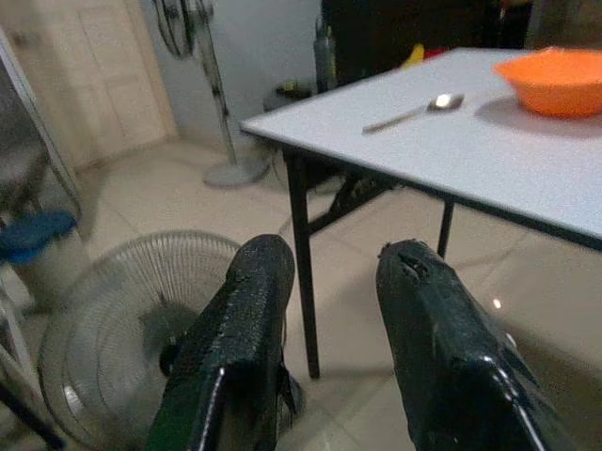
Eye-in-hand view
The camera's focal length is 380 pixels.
I'd like the distance from the camera to point x=64, y=354. (Unit: cm) Answer: 55.6 cm
I'd like the distance from the camera to point x=108, y=271. (Unit: cm) Answer: 61.9 cm
I'd like the distance from the camera to point x=332, y=160. (Unit: cm) Answer: 49.8 cm
